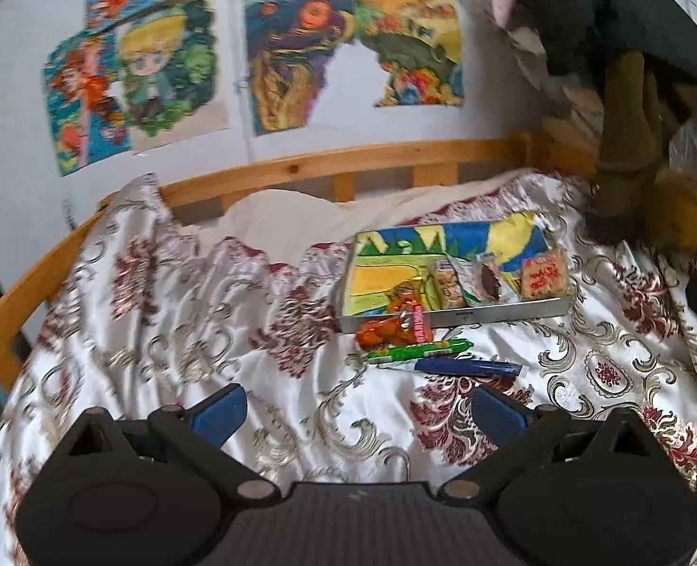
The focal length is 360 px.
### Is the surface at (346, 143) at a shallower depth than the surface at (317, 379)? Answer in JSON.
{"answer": false}

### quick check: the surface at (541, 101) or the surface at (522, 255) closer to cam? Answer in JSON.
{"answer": "surface at (522, 255)"}

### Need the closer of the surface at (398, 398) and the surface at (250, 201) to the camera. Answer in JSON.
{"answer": "surface at (398, 398)"}

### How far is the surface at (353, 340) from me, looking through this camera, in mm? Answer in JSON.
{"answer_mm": 509}

